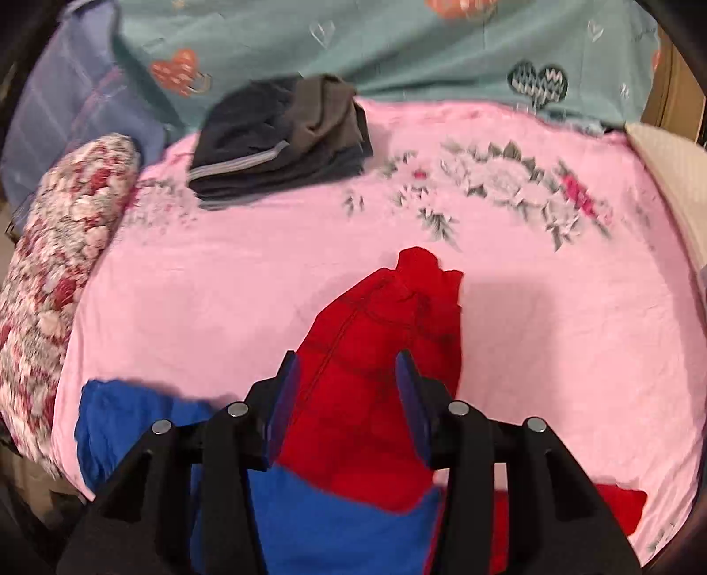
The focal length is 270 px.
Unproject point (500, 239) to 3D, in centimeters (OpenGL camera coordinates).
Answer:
(16.7, 5.5, -26.6)

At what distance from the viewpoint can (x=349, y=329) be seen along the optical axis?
211mm

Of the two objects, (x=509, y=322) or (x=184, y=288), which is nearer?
(x=509, y=322)

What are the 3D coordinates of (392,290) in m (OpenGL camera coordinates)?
(0.035, -0.001, -0.224)

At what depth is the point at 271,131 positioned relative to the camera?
10.29 inches

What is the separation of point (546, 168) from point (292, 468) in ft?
1.586

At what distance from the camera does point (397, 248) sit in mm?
284

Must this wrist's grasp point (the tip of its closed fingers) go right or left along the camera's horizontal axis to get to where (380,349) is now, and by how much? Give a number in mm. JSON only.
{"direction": "right", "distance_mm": 22}

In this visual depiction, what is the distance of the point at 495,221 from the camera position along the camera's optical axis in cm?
27.8

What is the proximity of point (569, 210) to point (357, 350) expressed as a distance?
13.25 inches

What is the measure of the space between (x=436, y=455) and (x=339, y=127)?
0.301 m

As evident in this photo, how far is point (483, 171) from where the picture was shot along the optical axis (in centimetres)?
31.7

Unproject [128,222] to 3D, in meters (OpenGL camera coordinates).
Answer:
(-0.499, 0.149, -0.448)

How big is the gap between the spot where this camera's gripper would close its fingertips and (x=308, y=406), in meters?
0.080

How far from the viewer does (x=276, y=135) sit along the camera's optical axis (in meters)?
0.263

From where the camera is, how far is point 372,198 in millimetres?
325

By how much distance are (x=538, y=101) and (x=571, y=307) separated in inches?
17.02

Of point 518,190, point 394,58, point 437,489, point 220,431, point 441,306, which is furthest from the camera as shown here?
point 394,58

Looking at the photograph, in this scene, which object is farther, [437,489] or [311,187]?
[311,187]

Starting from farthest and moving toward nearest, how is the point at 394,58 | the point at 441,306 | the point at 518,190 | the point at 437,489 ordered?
the point at 394,58 > the point at 518,190 > the point at 441,306 > the point at 437,489

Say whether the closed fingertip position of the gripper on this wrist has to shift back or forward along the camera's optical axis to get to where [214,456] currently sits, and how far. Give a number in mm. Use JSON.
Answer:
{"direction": "back", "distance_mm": 77}

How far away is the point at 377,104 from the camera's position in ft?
1.340

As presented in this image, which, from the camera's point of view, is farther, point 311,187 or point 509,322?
point 311,187

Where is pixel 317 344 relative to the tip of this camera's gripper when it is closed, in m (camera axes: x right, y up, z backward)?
(-0.027, -0.007, -0.081)

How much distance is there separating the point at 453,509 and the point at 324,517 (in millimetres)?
181

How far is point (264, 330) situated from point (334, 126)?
0.750ft

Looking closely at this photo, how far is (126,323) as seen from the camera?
315 mm
